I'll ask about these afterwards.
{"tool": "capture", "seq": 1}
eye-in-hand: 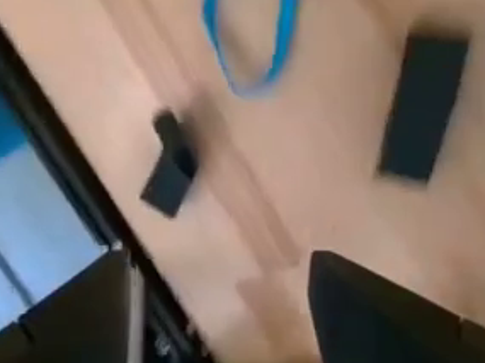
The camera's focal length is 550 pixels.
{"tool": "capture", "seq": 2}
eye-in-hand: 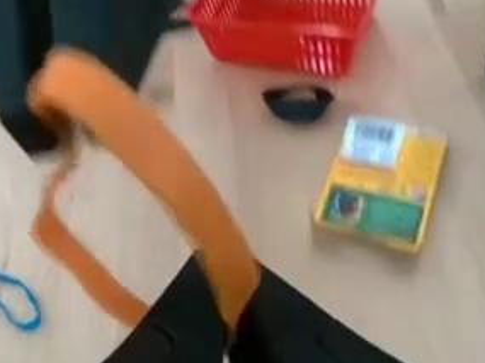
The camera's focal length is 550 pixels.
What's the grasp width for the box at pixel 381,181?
I'd estimate 7.2 cm.
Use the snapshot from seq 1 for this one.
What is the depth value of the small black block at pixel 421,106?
It's about 19.2 cm away.
